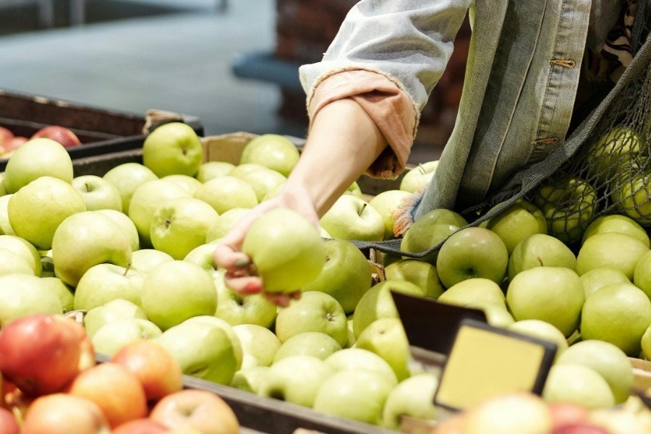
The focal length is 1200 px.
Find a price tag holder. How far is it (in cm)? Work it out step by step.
Position in the image: (492, 365)
Edge pixels: (440, 380), (555, 348)
Apparent size = sqrt((555 - 440)^2 + (380 - 348)^2) = 119 px
True size: about 10.8 cm
Distance = focal length * true size / apparent size = 1200 * 10.8 / 119 = 108.9 cm
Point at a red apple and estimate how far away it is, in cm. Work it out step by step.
Position in the image: (111, 392)
Edge pixels: (79, 374), (146, 411)
Apparent size = sqrt((146 - 79)^2 + (411 - 374)^2) = 77 px
True size: about 7.1 cm
Distance = focal length * true size / apparent size = 1200 * 7.1 / 77 = 110.6 cm
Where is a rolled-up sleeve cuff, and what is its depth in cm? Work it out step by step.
Position in the image: (377, 108)
Edge pixels: (330, 71), (409, 148)
Apparent size = sqrt((409 - 330)^2 + (148 - 71)^2) = 110 px
True size: about 12.8 cm
Distance = focal length * true size / apparent size = 1200 * 12.8 / 110 = 139.6 cm
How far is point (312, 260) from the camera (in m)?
1.231
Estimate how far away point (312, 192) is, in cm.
130.9
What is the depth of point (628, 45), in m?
1.618
